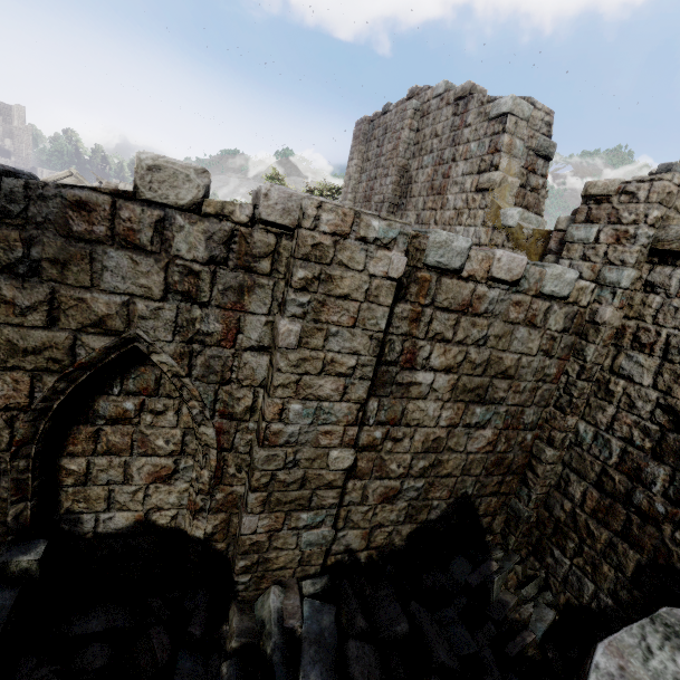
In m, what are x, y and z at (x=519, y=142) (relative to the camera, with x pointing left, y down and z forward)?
(-4.67, -5.13, 9.15)

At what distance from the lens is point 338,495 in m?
5.09

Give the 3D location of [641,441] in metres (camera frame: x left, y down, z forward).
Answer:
(-4.69, 1.58, 5.51)

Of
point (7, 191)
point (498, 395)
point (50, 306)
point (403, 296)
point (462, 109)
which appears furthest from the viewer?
point (462, 109)

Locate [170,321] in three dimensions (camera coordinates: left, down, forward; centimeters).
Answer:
(188, -21, 399)

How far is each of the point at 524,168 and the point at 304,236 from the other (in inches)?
348

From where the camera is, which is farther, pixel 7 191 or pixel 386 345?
pixel 386 345

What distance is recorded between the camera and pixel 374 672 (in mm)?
4295

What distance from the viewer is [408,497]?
608 cm

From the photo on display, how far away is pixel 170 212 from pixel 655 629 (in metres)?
4.39

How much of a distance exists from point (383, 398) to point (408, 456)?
4.04 feet

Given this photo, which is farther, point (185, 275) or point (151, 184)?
point (185, 275)

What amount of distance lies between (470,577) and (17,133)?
374ft

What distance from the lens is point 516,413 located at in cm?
635

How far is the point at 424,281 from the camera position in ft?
16.0

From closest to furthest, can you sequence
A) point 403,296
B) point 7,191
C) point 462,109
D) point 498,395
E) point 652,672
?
point 652,672 → point 7,191 → point 403,296 → point 498,395 → point 462,109

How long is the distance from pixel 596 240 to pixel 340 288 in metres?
5.06

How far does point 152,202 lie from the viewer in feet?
11.7

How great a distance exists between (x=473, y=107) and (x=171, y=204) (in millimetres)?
10214

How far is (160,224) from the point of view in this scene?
3668 millimetres

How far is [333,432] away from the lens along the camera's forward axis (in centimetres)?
473

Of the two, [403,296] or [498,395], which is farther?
[498,395]

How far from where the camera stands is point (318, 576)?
5.24m
